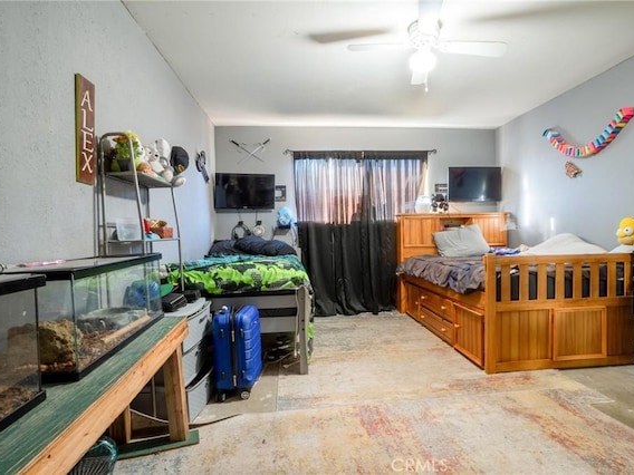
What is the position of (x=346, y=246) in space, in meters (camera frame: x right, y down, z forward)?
(0.40, 0.12, 4.04)

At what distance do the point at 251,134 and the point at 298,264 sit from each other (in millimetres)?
2232

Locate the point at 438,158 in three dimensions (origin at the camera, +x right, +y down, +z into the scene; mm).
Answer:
(1715, -1111, 4279)

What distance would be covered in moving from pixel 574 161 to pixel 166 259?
13.1ft

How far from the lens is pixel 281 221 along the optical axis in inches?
158

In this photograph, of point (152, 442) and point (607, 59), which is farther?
point (607, 59)

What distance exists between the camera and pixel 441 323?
2.99 m

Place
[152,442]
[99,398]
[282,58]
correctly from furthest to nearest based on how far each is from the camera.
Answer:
[282,58], [152,442], [99,398]

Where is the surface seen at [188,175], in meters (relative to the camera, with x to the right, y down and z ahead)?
(-1.25, -0.61, 3.03)

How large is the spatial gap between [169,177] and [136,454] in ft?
4.92

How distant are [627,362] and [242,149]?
441 cm

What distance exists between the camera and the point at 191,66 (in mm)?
2593

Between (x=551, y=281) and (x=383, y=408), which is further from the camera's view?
(x=551, y=281)

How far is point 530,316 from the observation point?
2.27m

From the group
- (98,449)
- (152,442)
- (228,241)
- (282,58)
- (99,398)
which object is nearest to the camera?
(99,398)

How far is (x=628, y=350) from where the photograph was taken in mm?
2308

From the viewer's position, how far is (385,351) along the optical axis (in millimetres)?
2705

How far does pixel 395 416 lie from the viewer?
5.72 ft

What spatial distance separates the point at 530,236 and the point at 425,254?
128cm

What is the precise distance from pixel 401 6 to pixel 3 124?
205 cm

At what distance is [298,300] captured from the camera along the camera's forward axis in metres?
2.26

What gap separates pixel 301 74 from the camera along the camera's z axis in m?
2.73

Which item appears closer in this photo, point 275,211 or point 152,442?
point 152,442
